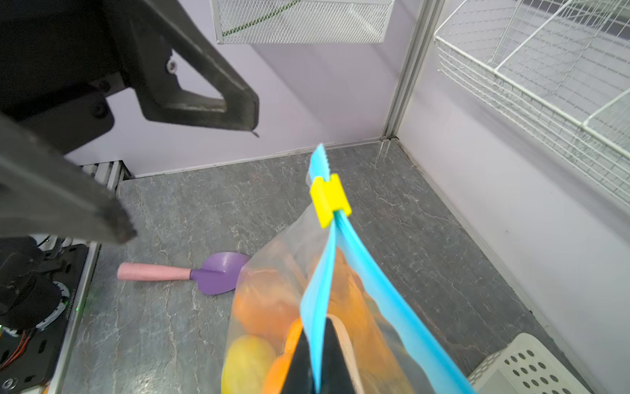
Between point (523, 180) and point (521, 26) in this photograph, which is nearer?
point (521, 26)

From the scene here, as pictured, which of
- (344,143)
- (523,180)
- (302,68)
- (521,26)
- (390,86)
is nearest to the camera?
(521,26)

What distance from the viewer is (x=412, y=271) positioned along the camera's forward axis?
451 mm

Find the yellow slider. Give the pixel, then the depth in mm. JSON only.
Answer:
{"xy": [330, 199], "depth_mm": 100}

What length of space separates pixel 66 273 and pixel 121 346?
163 millimetres

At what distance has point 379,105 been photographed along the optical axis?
681 mm

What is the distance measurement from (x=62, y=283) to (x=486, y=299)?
708mm

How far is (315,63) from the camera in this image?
0.554m

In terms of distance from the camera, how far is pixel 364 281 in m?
0.093

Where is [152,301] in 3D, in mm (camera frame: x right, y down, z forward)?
(-262, 157, 387)

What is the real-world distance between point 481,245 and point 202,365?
0.547 metres

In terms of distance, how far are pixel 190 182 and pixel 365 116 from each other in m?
0.487

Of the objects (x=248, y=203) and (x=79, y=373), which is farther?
(x=248, y=203)

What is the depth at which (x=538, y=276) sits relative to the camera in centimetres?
42.7

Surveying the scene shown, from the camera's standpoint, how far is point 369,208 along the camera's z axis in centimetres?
54.2

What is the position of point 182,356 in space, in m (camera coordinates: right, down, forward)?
(-0.190, 0.213, 0.343)

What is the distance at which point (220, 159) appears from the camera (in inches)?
24.99

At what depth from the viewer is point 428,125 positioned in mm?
622
